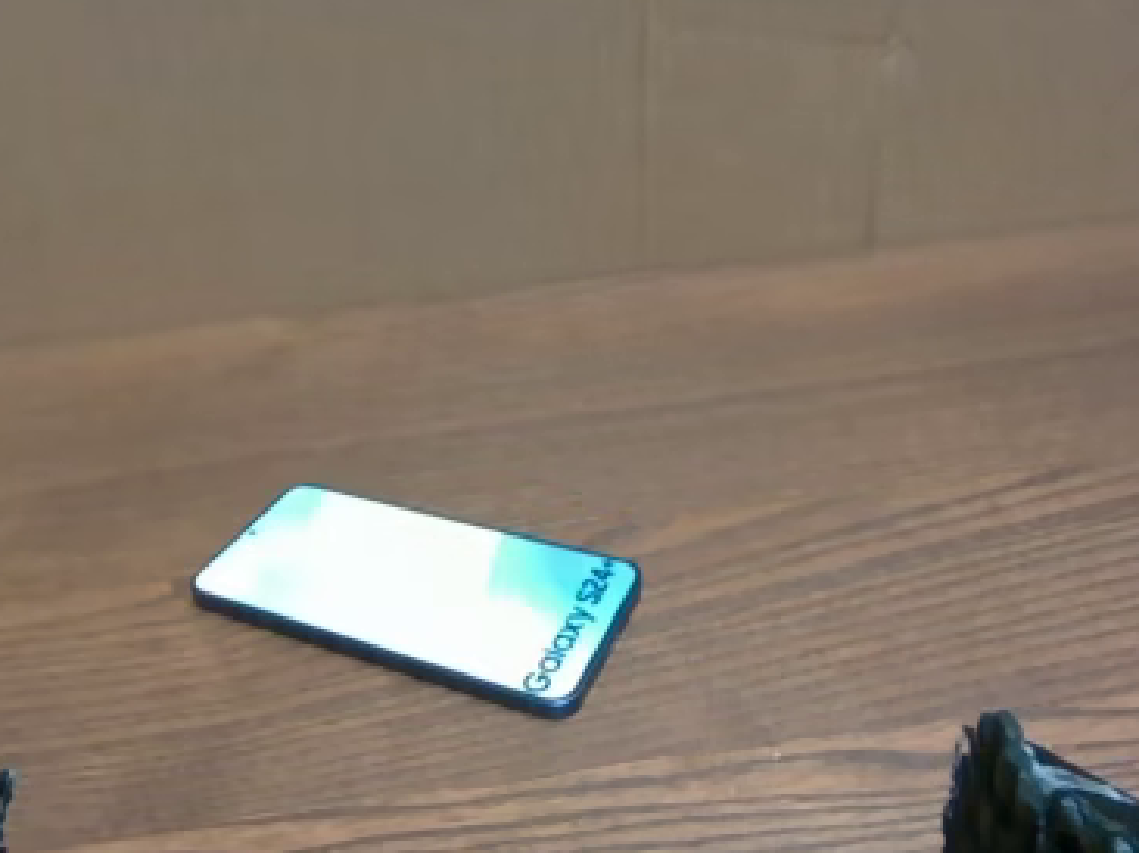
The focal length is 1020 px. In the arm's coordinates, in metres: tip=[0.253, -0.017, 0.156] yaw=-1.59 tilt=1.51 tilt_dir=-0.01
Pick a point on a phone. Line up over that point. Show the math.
Phone: pixel (487, 608)
Going straight down, the gripper lands: below the picture
Offset right in the picture ≈ -0.010 m
Offset up in the picture ≈ 0.211 m
Picture right, in the arm's axes = (cos(yaw), sin(yaw)) = (cos(-1.59), sin(-1.59)) = (-0.019, -1.000)
Picture up, in the arm's axes = (-sin(yaw), cos(yaw)) = (1.000, -0.019)
Move = offset right × picture right + offset up × picture up = -0.010 × (-0.019, -1.000) + 0.211 × (1.000, -0.019) = (0.211, 0.006) m
New position = tip + move = (0.253, -0.017) + (0.211, 0.006) = (0.464, -0.011) m
Length of the move = √(0.211² + 0.006²) = 0.211 m
Lined up to begin with (within 0.02 m)? 0.211 ≥ 0.02, so no
